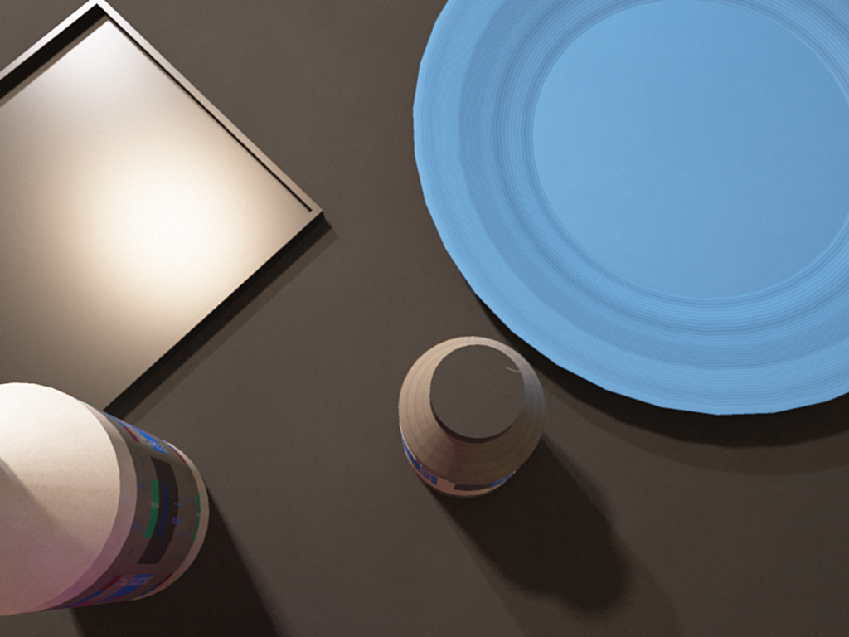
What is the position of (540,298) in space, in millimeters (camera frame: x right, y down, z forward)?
(50, -9, 385)

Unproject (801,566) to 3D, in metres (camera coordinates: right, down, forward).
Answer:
(0.156, 0.102, 0.371)

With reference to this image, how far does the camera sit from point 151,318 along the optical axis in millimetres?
396

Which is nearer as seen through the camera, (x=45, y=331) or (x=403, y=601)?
(x=403, y=601)

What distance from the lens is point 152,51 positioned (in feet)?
1.387

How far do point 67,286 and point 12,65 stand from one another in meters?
0.111

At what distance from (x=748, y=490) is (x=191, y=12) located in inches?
13.42

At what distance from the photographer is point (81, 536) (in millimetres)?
256

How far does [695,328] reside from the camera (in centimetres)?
38.8

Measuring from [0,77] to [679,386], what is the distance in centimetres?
33.8

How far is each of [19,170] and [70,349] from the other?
91 mm

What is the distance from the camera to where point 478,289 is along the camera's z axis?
1.243ft

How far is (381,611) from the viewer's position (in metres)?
0.366

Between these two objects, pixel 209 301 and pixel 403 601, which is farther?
pixel 209 301

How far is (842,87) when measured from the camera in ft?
1.392

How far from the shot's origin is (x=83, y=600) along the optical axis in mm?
290

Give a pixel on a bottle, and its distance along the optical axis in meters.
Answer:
[470,415], 0.281 meters

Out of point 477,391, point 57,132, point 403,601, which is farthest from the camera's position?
point 57,132
